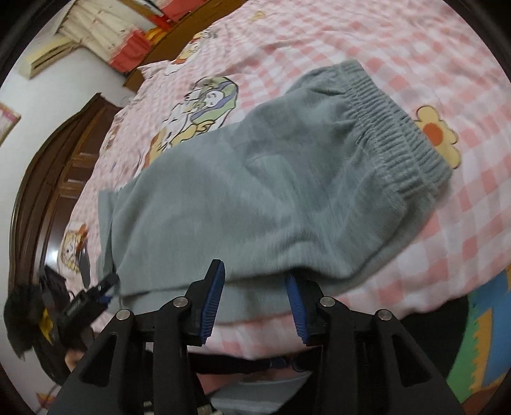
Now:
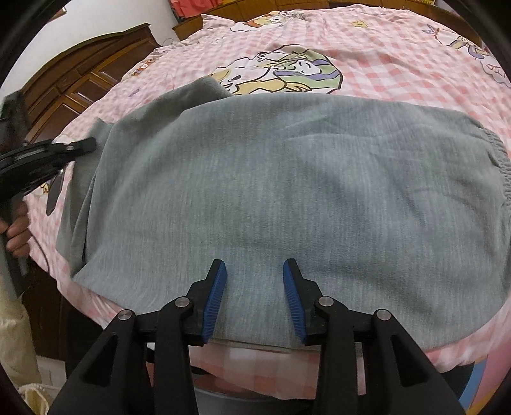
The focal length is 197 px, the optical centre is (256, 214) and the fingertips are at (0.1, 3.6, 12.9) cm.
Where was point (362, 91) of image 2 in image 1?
[252, 98]
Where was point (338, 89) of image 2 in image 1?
[233, 109]
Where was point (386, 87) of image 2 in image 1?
[273, 78]
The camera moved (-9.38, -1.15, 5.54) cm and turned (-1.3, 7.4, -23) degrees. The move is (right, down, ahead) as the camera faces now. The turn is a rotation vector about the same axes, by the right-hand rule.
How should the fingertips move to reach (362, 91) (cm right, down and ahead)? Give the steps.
Match in image 1: (252, 98)
Lens distortion: too large to triangulate
Depth ~ 16.5 cm
Right of the camera ~ 11.9 cm
Down from the camera ~ -13.8 cm
From the fingertips = (right, down, depth) - fingertips = (11.9, -13.8, 16.5) - (0.1, 3.6, 12.9) = (11.8, -17.4, 3.6) cm
Between the fingers? no
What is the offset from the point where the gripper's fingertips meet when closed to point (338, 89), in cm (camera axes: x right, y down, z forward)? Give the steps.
Match in image 1: (233, 109)
Lens distortion: too large to triangulate
Depth ~ 17.2 cm
Right of the camera ~ 9.2 cm
Down from the camera ~ -13.8 cm
From the fingertips = (right, down, depth) - fingertips = (9.2, -13.8, 17.2) - (0.1, 3.6, 12.9) = (9.1, -17.4, 4.3) cm
Between the fingers? no
